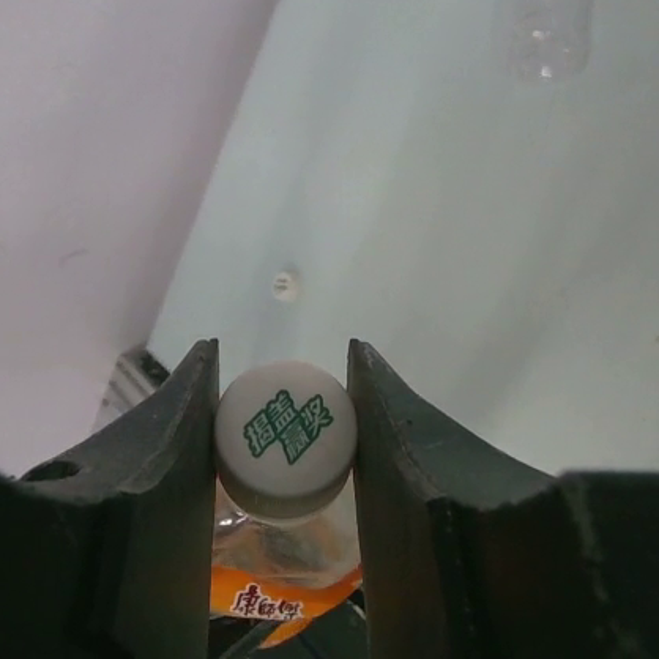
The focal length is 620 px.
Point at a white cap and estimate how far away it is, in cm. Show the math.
Location: (284, 429)
Edges: (285, 361), (285, 519)
Apparent span = 519 - 361 = 158 px
Physical span ≈ 3.1 cm
Depth = focal length * physical span / apparent span = 620 * 3.1 / 158 = 12.2 cm
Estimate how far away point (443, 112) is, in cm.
54.5
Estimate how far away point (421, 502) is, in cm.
6.5
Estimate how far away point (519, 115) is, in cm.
48.6
